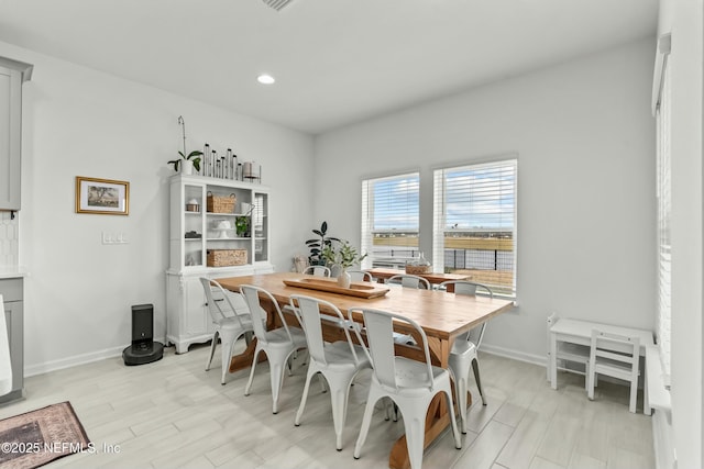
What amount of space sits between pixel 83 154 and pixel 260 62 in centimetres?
202

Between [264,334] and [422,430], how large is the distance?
1.35m

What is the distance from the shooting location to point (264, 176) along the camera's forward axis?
504 centimetres

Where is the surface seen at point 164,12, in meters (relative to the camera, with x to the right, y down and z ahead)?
(-1.43, -1.69, 2.59)

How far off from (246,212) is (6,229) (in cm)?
227

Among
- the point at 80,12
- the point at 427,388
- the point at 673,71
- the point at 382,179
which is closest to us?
the point at 673,71

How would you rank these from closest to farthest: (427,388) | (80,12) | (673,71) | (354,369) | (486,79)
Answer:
(673,71), (427,388), (354,369), (80,12), (486,79)

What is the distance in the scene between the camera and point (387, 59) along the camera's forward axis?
327 cm

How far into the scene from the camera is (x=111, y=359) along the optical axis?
11.5ft

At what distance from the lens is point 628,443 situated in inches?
82.9

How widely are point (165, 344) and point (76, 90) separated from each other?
2.82m

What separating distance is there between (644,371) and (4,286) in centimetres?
504

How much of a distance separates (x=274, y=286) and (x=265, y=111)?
2.65 m

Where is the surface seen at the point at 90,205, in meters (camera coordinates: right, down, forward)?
(-2.67, -0.29, 3.48)

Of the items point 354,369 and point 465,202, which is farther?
point 465,202

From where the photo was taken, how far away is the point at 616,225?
298cm

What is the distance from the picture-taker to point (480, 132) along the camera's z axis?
380 cm

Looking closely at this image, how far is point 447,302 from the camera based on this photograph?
96.8 inches

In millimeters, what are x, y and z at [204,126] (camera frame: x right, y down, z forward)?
(-1879, -1369, 4324)

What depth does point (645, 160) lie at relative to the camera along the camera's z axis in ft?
9.30

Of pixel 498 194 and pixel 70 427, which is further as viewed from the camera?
pixel 498 194

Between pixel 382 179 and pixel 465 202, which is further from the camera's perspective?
pixel 382 179

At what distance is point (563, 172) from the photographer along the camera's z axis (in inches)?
128
